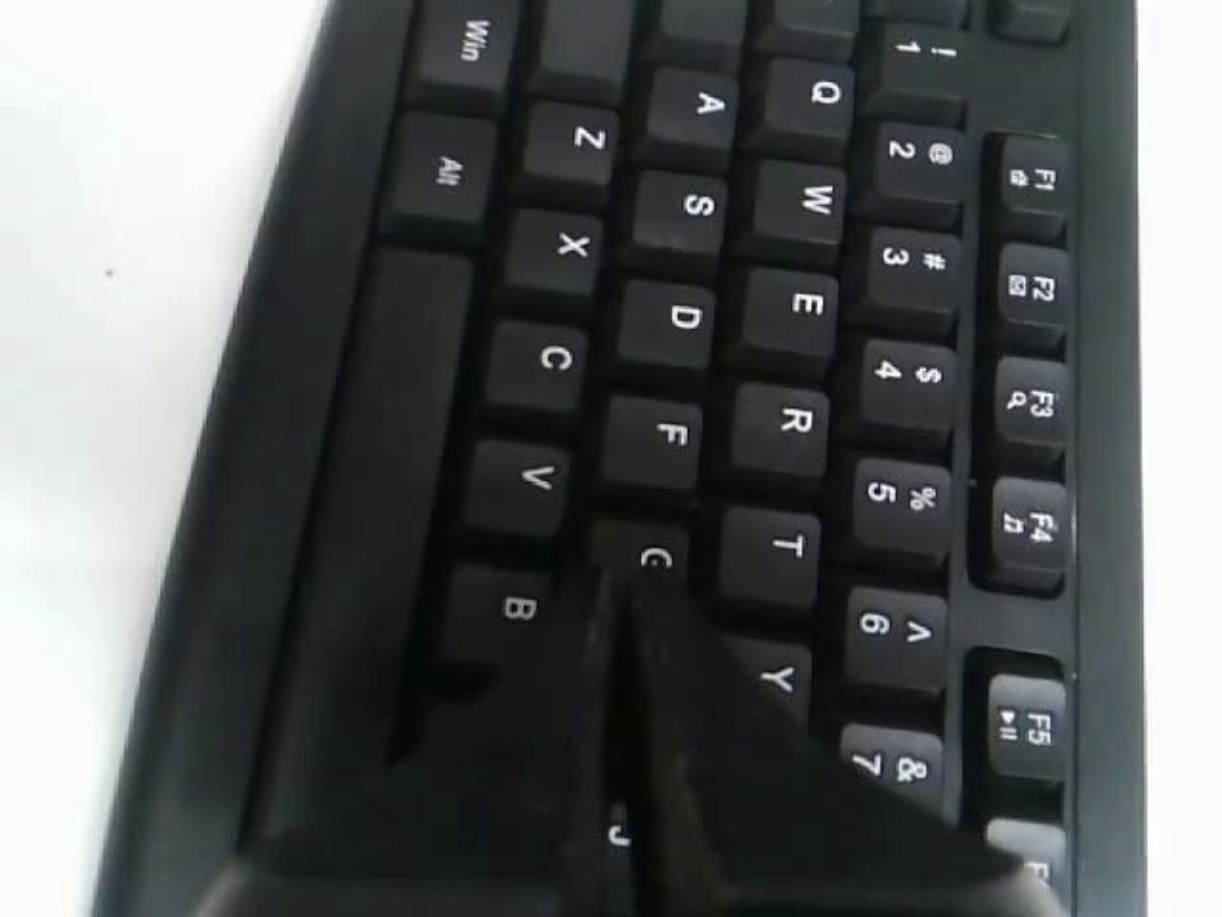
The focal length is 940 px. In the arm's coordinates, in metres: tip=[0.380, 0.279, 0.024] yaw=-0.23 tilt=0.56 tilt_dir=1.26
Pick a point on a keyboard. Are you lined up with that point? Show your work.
Keyboard: at (736, 300)
Spot straight below the gripper: (614, 677)
Error right in the picture ≈ 0.018 m
Error up in the picture ≈ 0.056 m
Picture right, in the arm's axes = (cos(yaw), sin(yaw)) = (cos(-0.23), sin(-0.23)) = (0.974, -0.228)
Picture up, in the arm's axes = (-sin(yaw), cos(yaw)) = (0.228, 0.974)
Move = error right × picture right + error up × picture up = 0.018 × (0.974, -0.228) + 0.056 × (0.228, 0.974) = (0.030, 0.050) m
New position = tip + move = (0.380, 0.279) + (0.030, 0.050) = (0.410, 0.329) m
Distance to move = √(0.030² + 0.050²) = 0.058 m
Lined up (within 0.02 m)? 0.058 ≥ 0.02, so no
